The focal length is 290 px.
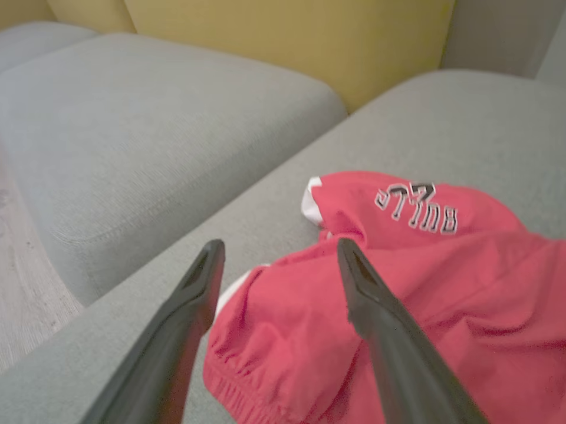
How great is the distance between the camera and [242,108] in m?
0.496

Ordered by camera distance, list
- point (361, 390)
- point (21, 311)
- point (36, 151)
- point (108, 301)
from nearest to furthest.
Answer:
point (361, 390), point (108, 301), point (36, 151), point (21, 311)

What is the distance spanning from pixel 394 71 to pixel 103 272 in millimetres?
618

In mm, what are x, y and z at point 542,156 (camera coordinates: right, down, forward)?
(264, -57, 288)

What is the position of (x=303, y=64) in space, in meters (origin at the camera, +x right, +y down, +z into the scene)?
(0.046, -0.325, 0.644)

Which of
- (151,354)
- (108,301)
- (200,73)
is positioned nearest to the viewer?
(151,354)

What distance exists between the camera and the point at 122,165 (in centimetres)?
41.0

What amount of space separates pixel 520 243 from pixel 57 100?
2.632 ft

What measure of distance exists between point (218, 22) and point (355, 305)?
2.947 feet

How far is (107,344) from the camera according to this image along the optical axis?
206 mm

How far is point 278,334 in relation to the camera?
149 mm

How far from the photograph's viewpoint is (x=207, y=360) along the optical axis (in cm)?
14.9

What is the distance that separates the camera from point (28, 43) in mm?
1251

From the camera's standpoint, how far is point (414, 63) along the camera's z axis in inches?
23.92

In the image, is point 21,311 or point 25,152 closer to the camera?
point 25,152

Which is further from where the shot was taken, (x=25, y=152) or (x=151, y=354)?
(x=25, y=152)

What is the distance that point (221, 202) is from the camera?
1.413 feet

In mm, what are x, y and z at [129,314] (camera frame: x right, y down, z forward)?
(-124, 83, 226)

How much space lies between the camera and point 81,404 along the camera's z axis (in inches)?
6.89

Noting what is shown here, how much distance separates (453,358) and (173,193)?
0.364 metres

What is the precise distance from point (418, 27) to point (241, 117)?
0.390 m

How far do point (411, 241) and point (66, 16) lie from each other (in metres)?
2.236

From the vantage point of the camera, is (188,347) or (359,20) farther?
(359,20)
